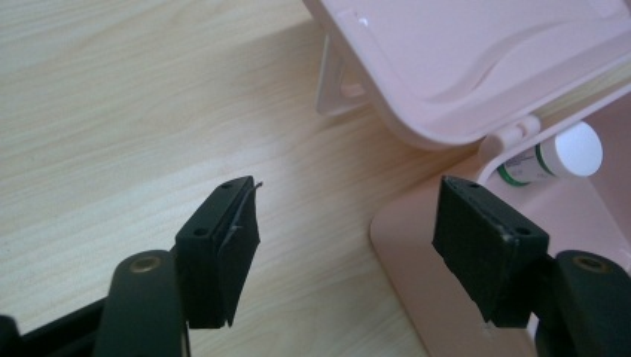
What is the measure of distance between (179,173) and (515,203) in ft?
0.86

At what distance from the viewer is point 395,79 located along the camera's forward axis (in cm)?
13.3

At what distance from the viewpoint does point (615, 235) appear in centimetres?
27.9

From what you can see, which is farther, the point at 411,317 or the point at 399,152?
the point at 399,152

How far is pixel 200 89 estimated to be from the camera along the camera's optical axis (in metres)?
0.23

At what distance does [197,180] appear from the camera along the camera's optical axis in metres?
0.22

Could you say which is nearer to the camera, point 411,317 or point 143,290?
point 143,290

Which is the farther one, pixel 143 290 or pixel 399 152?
pixel 399 152

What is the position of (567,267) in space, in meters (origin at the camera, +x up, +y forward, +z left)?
(-0.018, 0.064, -0.050)

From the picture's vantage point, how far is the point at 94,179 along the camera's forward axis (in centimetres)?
20.8

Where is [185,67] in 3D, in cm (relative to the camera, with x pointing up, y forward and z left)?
(8.1, 23.4, 9.5)

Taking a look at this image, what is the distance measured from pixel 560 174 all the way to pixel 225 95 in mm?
243

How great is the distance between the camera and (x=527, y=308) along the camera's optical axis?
7.2cm

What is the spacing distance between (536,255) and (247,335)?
18.7cm

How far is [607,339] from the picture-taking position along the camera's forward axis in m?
0.05

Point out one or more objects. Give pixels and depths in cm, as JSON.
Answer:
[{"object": "white-capped bottle", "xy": [567, 150], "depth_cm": 21.3}]

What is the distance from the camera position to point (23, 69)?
212mm

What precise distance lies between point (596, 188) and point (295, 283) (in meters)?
0.28
